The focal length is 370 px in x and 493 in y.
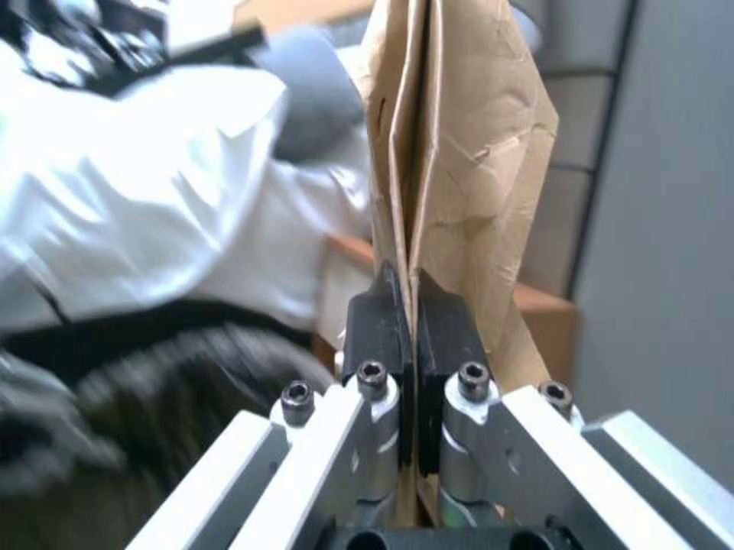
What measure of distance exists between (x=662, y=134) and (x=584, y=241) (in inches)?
5.77

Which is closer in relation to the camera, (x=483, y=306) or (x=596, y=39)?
(x=483, y=306)

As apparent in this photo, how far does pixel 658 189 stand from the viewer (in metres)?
0.518

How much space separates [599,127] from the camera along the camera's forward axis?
0.554m

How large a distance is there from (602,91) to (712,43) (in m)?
0.119

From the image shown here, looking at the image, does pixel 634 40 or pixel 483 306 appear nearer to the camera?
pixel 483 306

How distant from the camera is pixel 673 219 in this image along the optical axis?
1.678ft

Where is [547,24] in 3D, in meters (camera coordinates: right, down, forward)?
(0.285, -0.297, 0.580)

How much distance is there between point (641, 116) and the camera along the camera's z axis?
20.40 inches

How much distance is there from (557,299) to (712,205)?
0.715ft

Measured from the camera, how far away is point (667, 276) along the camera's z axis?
1.723 ft

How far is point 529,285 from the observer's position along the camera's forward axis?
0.656 m

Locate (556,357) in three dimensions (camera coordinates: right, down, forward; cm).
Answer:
(31.8, 10.3, 61.9)

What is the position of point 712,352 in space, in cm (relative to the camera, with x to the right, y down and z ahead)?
(47.5, 7.9, 50.5)

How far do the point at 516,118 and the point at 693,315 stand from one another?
54.3cm

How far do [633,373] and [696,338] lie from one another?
0.088 metres

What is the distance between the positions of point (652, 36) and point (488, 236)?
1.761 feet

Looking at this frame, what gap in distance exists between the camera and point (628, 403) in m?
0.581

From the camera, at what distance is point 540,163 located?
0.494 ft

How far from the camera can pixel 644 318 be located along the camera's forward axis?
550mm
